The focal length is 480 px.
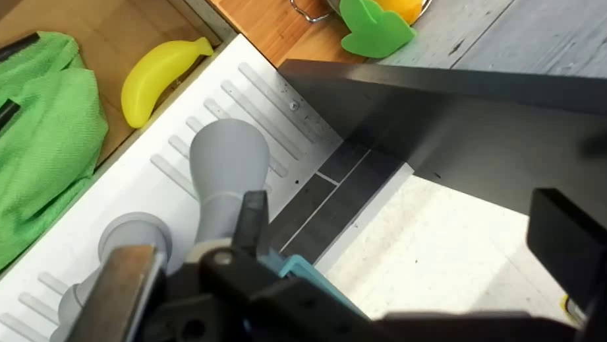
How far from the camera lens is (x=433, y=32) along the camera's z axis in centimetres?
31.8

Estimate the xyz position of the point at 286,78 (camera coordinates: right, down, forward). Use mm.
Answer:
(-12, -68, 352)

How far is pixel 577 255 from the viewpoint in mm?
132

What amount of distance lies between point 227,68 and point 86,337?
0.911 feet

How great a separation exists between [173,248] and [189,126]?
0.296 ft

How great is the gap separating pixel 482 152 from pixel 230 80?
0.21 m

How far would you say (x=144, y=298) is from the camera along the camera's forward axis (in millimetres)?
100

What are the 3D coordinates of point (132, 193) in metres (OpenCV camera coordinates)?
(-0.121, 0.016, 0.347)

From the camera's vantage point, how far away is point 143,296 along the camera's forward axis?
0.10 m

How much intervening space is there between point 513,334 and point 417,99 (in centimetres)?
12.1

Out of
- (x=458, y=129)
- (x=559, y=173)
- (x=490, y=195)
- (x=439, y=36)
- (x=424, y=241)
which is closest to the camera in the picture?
(x=559, y=173)

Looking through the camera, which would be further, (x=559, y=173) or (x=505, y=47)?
(x=505, y=47)

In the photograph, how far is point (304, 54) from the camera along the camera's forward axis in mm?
359

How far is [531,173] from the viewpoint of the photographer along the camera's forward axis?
6.70 inches

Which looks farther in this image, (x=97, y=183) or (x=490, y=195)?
(x=97, y=183)

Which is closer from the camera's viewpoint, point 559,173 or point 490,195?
point 559,173

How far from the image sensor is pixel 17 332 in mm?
345

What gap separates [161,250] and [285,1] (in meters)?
0.20

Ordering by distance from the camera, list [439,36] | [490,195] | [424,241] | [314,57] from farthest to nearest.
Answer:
[424,241] → [314,57] → [439,36] → [490,195]

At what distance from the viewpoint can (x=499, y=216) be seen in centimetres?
114.6

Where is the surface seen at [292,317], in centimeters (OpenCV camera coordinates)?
(-0.2, 2.6, 8.7)

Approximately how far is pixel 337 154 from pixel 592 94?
10.21 inches

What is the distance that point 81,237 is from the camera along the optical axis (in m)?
0.34
